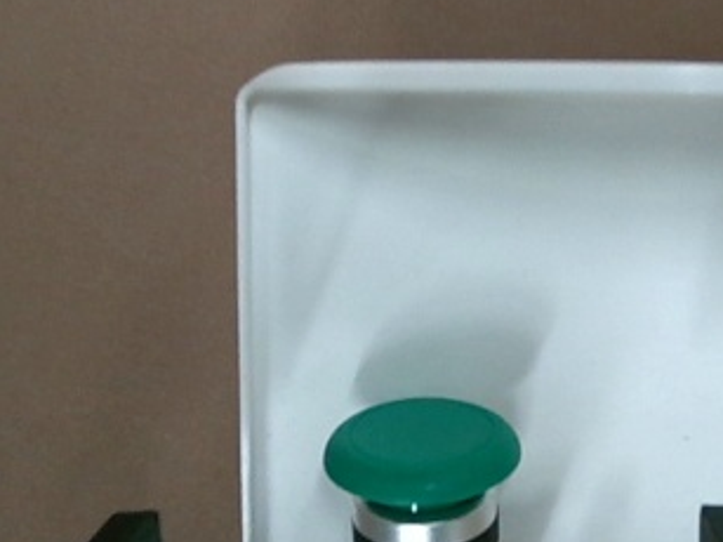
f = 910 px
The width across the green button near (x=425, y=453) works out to 37 millimeters.
